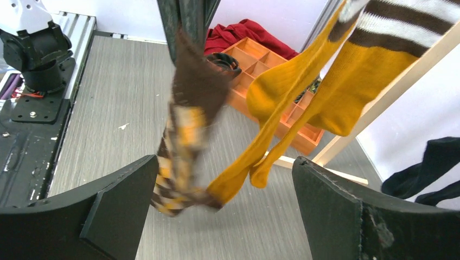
Sideways, where's the argyle sock @ (205, 74) compared to the fingertips?
Answer:
Left by 0.9cm
What is the projected distance from the fingertips to the argyle sock @ (205, 74) along the approach direction?
Answer:
Approx. 2.8cm
